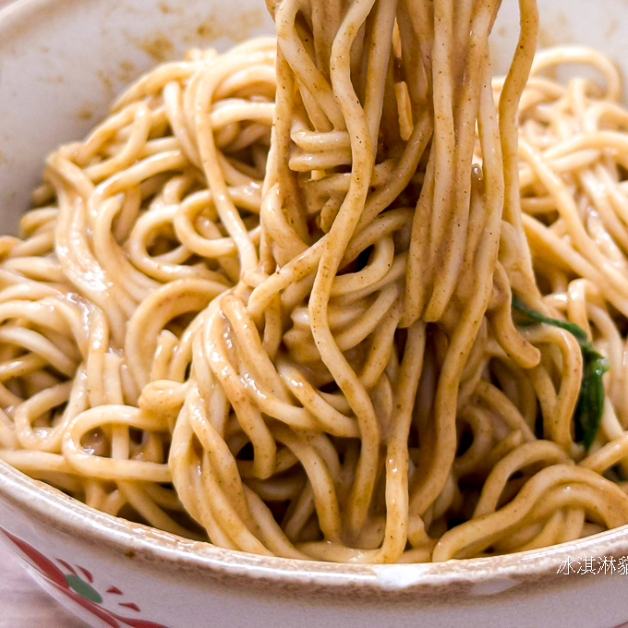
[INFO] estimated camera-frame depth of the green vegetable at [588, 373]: 25.8 centimeters
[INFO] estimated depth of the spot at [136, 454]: 25.1 centimeters
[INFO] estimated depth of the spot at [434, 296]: 23.5 centimeters
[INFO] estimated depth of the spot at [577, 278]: 27.4 centimeters
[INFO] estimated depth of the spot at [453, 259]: 23.2 centimeters
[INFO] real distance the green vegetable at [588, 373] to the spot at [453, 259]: 4.3 centimeters
